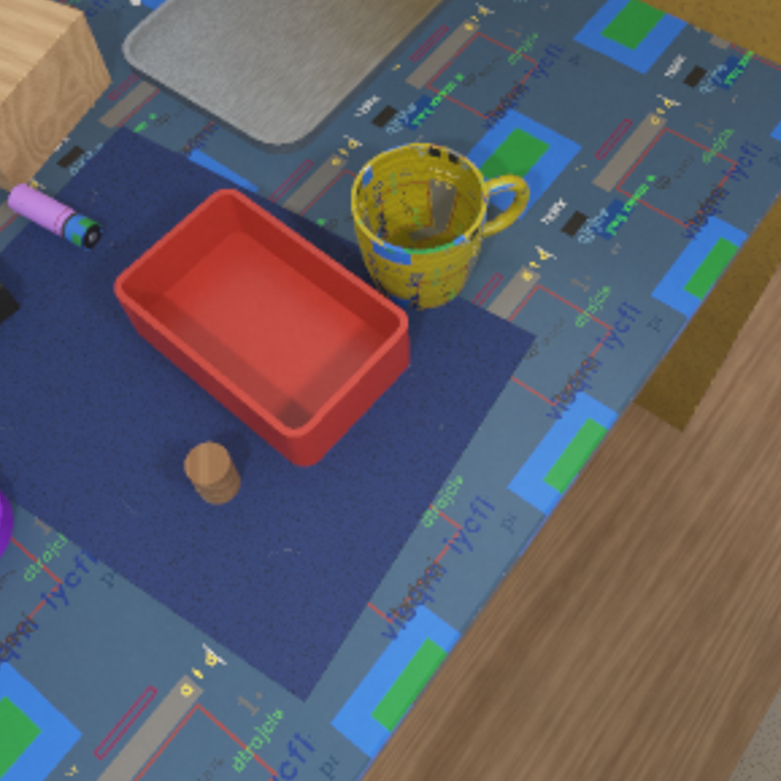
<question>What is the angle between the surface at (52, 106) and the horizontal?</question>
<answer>approx. 90°</answer>
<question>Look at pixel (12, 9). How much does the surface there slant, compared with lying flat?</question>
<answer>approx. 0°</answer>
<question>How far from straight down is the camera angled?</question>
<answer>approx. 26°</answer>
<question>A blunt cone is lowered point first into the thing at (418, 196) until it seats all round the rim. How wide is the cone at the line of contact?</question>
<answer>approx. 7.9cm</answer>
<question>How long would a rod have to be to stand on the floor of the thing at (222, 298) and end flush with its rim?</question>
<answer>approx. 4.3cm</answer>
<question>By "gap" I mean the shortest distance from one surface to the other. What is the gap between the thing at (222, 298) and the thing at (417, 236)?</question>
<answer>approx. 1.4cm</answer>
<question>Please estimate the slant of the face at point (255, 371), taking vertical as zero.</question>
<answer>approx. 90°</answer>
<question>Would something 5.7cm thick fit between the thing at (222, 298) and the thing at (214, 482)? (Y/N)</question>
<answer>N</answer>
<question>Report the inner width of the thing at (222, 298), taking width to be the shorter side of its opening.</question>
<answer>approx. 9.8cm</answer>
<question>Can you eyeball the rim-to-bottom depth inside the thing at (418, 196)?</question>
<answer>approx. 7.7cm</answer>
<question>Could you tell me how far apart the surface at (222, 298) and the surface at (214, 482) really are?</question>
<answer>approx. 14.7cm</answer>
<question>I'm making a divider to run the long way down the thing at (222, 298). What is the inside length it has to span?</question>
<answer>approx. 15.9cm</answer>
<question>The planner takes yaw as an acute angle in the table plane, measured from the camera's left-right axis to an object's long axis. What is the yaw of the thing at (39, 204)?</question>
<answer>approx. 32°</answer>
